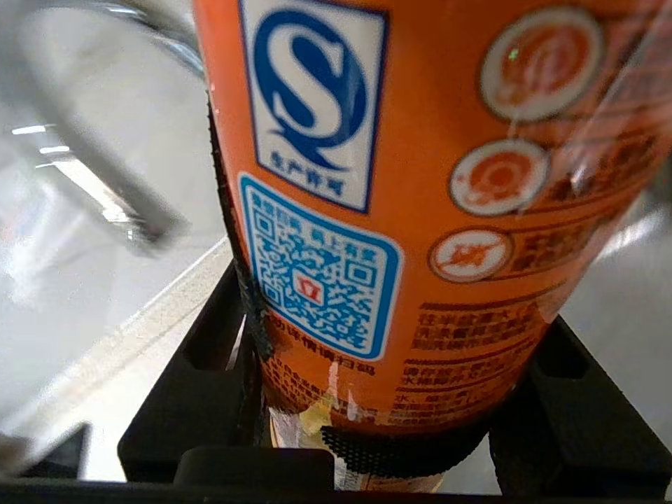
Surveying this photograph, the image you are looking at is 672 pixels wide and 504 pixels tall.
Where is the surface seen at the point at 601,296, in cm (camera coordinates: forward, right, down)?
(51.3, 29.9, 5.0)

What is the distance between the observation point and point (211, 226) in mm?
523

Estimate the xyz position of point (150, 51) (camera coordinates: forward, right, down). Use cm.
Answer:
(37.1, -15.3, -16.5)

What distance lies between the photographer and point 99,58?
36.6 centimetres

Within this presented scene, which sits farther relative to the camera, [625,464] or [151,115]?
[151,115]

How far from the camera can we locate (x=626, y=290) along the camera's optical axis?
500 mm

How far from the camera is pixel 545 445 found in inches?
2.76

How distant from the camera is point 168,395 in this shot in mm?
71

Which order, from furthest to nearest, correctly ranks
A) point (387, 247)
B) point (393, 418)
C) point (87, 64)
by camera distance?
point (87, 64)
point (393, 418)
point (387, 247)

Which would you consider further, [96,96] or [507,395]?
[96,96]

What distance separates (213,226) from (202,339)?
1.504 feet

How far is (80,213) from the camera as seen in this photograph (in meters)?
0.473

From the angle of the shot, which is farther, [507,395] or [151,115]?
[151,115]

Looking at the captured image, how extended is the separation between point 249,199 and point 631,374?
1.751 feet

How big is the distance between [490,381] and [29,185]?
0.497 metres

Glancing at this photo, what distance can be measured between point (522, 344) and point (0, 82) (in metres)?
0.449

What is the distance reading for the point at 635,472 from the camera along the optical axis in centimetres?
6.3

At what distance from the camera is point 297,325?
6.3 centimetres

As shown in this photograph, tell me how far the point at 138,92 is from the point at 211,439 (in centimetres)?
39.9

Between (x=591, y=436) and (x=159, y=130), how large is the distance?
0.434 meters

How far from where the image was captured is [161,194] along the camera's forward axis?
47.6cm

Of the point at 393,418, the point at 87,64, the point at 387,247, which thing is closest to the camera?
the point at 387,247

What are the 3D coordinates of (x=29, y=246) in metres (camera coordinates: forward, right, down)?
(0.481, -0.332, -0.006)
